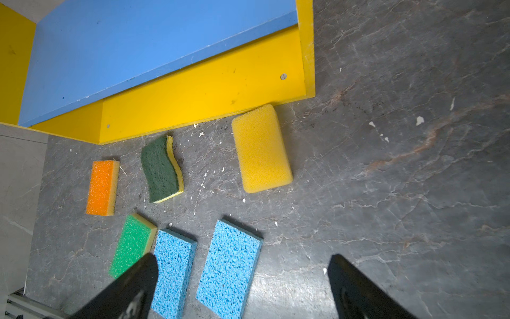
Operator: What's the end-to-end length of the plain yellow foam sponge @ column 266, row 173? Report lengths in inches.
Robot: about 4.4 inches
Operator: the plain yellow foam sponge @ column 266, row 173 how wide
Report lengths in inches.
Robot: about 2.8 inches
